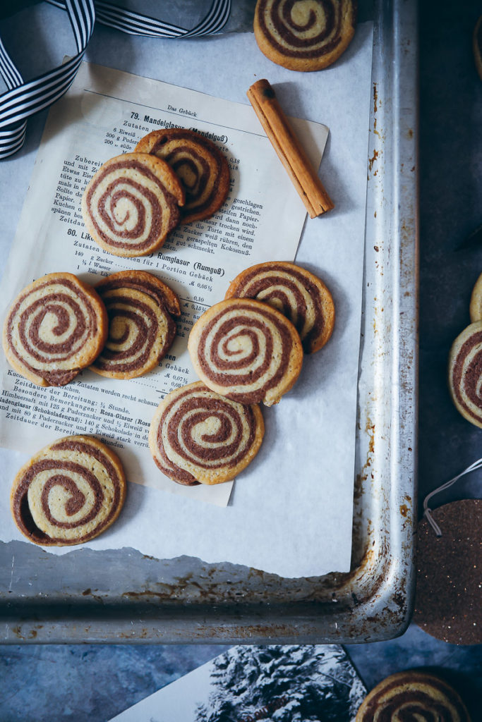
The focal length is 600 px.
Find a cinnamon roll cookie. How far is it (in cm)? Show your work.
Position in the image: (204, 436)
Endpoints: (149, 436), (263, 434)
Size in pixels = √((263 - 149)² + (436 - 434)²) = 114 px
Real size ≈ 5.9 cm
Depth = focal length × real size / size in pixels = 600 × 5.9 / 114 = 31.1 cm
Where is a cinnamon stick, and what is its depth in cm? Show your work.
Position in the image: (288, 149)
Endpoints: (255, 82), (323, 212)
Size in pixels = √((323 - 255)² + (212 - 82)²) = 147 px
Real size ≈ 7.6 cm
Depth = focal length × real size / size in pixels = 600 × 7.6 / 147 = 31.0 cm
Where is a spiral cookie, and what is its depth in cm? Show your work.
Position in the image: (68, 492)
Endpoints: (19, 529), (116, 456)
Size in pixels = √((116 - 19)² + (529 - 456)²) = 121 px
Real size ≈ 6.3 cm
Depth = focal length × real size / size in pixels = 600 × 6.3 / 121 = 31.2 cm
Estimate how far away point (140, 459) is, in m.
0.316
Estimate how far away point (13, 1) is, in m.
0.319
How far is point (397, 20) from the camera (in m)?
0.312
